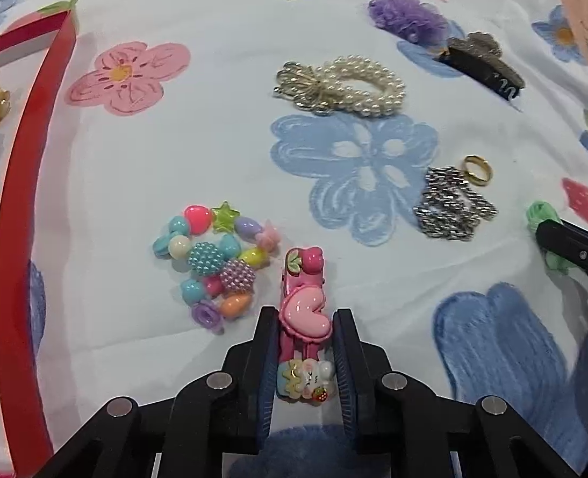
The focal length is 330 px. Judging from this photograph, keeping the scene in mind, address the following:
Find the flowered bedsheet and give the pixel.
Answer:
[213,139]

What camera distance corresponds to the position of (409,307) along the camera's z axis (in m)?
0.14

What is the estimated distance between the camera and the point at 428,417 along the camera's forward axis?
0.06 meters

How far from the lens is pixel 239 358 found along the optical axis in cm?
9.2

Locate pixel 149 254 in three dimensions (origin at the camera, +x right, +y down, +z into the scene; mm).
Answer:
(-61, 7, 130)

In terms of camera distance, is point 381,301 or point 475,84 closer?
point 381,301

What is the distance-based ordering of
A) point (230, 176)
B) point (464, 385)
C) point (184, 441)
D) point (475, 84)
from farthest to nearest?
point (475, 84) → point (230, 176) → point (464, 385) → point (184, 441)

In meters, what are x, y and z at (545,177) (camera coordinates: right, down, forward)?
(0.217, -0.052, 0.223)

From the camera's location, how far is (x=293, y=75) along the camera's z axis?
0.20 metres

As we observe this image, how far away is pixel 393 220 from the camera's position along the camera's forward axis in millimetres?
164

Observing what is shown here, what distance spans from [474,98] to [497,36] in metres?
0.33

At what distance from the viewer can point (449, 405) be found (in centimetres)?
7.0

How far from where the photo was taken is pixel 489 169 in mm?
202

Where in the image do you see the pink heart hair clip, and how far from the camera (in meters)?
(303,311), 0.116 meters

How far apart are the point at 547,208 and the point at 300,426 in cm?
21.3

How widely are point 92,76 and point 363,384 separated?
22.8cm

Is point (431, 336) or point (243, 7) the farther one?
point (243, 7)

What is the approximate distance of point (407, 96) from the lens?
0.21 m

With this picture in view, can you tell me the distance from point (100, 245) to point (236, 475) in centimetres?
10.5
